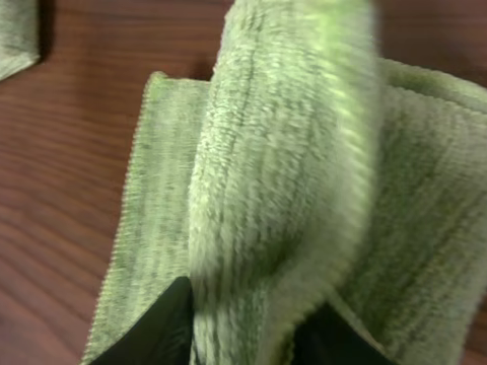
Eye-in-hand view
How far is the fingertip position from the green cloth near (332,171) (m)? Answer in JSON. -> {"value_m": 0.046}
